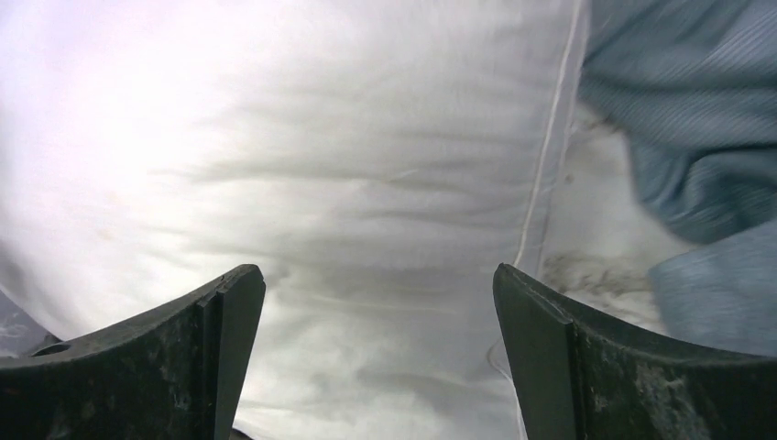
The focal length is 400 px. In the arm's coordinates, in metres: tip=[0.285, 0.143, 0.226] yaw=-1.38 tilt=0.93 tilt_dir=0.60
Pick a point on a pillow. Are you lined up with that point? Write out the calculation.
Pillow: pixel (319, 139)
Spot straight below the gripper: (423, 259)
Error right in the image: about -0.031 m
Error up in the image: about 0.053 m
Image right, in the arm's axes = (cos(yaw), sin(yaw)) = (cos(-1.38), sin(-1.38)) = (0.190, -0.982)
Image up, in the arm's axes = (-sin(yaw), cos(yaw)) = (0.982, 0.190)
Move = error right * image right + error up * image up = -0.031 * (0.190, -0.982) + 0.053 * (0.982, 0.190) = (0.046, 0.041) m
New position = tip + move = (0.285, 0.143) + (0.046, 0.041) = (0.331, 0.184) m
Distance to move = sqrt(0.046^2 + 0.041^2) = 0.062 m
Lined up (within 0.02 m)? 0.062 >= 0.02, so no
